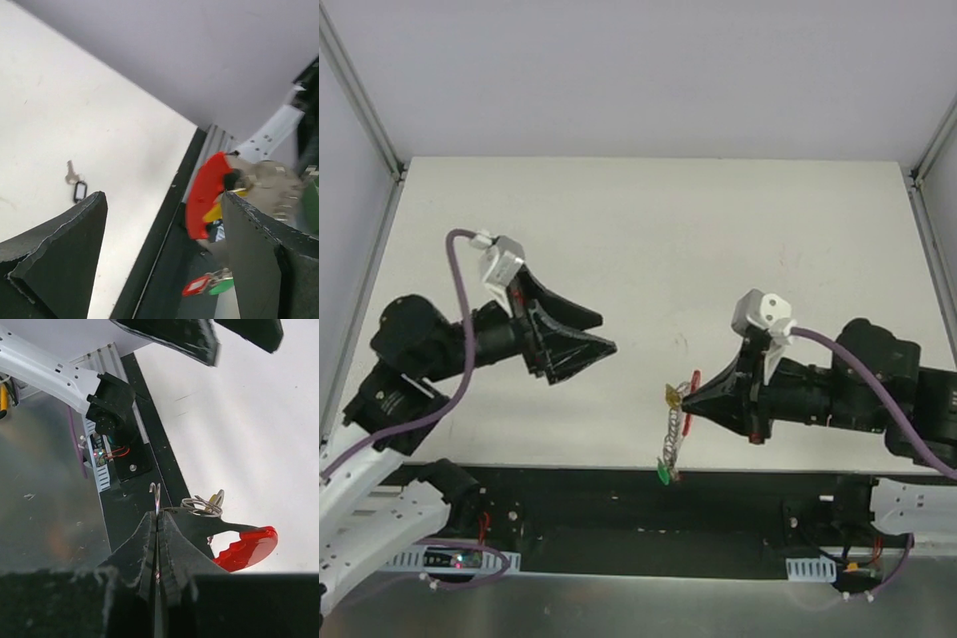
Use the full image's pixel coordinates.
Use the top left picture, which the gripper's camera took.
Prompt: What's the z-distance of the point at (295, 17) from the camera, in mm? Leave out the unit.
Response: 639

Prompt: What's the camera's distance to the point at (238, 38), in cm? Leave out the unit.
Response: 71

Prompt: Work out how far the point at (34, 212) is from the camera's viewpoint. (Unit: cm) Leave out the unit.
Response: 46

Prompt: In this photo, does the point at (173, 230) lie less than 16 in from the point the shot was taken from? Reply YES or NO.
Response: NO

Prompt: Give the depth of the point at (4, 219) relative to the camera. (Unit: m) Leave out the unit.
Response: 0.44

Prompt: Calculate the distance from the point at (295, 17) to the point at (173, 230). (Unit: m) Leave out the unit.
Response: 0.54

